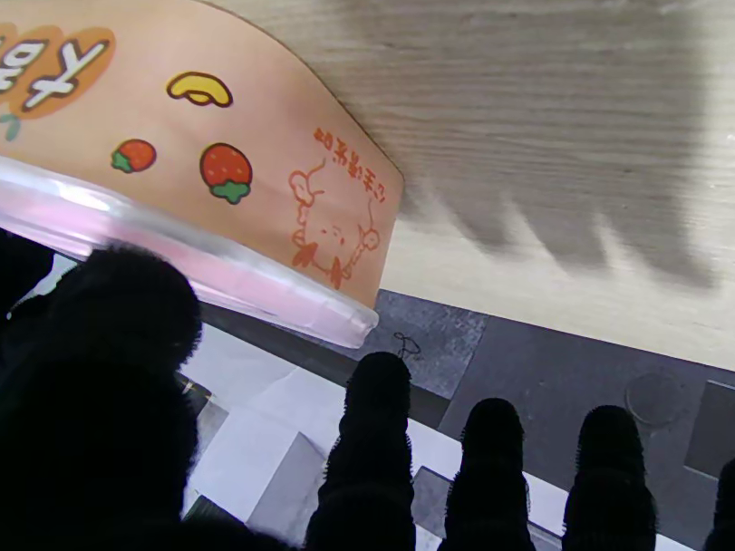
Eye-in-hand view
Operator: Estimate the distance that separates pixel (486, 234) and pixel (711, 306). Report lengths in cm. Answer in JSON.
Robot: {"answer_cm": 9.3}
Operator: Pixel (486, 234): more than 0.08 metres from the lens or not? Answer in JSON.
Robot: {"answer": true}
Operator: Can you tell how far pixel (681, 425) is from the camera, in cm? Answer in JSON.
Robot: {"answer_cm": 28.1}
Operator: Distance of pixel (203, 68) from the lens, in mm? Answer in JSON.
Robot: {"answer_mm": 112}
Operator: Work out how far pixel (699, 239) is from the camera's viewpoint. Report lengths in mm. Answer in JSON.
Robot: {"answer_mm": 132}
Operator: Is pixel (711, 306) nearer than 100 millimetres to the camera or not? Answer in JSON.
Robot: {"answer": false}
